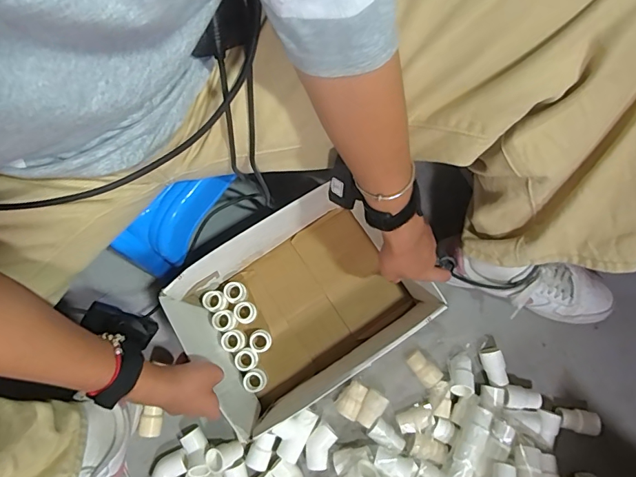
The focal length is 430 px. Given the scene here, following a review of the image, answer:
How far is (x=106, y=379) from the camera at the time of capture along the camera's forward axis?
1.230 feet

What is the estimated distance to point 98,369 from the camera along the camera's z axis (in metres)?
0.367

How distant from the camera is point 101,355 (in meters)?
0.374

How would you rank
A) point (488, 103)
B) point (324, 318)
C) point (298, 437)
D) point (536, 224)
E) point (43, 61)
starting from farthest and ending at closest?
point (324, 318) → point (298, 437) → point (536, 224) → point (488, 103) → point (43, 61)

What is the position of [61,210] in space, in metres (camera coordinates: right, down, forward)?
(-0.224, -0.024, 0.372)

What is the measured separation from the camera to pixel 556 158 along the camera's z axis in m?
0.385

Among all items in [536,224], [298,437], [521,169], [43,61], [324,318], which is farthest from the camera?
[324,318]

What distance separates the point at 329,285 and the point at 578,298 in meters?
0.351

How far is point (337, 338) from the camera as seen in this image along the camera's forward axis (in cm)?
65.6

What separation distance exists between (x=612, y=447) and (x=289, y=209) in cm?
55.9

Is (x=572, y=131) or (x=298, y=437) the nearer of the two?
(x=572, y=131)

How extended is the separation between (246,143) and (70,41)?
0.190 meters

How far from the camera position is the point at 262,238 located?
606mm

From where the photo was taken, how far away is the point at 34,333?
1.066 ft

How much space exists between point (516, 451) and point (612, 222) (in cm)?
32.2

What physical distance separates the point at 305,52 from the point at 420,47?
0.105m

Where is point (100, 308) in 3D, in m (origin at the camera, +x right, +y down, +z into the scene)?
(-0.217, 0.070, 0.425)

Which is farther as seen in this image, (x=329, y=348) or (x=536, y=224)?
(x=329, y=348)

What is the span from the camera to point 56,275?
1.277 feet

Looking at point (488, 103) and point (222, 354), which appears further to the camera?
point (222, 354)

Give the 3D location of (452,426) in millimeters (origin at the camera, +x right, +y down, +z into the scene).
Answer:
(188, 263, 614)

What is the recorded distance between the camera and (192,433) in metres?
0.604

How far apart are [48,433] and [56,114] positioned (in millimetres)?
383
